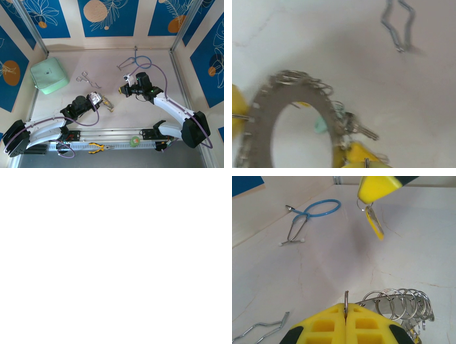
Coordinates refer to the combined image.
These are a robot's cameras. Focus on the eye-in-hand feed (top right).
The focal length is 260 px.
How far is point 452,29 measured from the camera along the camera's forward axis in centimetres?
29.0

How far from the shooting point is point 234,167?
36.4 cm

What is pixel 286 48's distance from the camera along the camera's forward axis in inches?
16.74

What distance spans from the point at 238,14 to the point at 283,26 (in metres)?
0.161

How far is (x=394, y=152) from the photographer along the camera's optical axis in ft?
0.856

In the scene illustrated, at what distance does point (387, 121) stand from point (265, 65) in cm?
24.4

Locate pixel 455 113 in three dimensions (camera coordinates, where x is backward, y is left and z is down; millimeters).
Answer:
(-247, -111, 30)

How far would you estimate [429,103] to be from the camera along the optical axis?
265 millimetres

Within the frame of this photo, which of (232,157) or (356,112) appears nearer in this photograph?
(356,112)

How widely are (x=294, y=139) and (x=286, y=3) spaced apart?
27.0 cm

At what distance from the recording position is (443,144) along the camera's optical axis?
240 mm

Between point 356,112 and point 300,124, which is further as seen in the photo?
point 300,124

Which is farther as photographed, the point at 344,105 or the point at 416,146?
the point at 344,105

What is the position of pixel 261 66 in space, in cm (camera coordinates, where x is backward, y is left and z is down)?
(-43.6, 13.5, -2.9)

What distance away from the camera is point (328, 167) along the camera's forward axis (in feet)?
0.958

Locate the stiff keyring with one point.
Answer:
(261, 130)

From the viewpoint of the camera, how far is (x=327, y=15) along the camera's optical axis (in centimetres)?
41.1
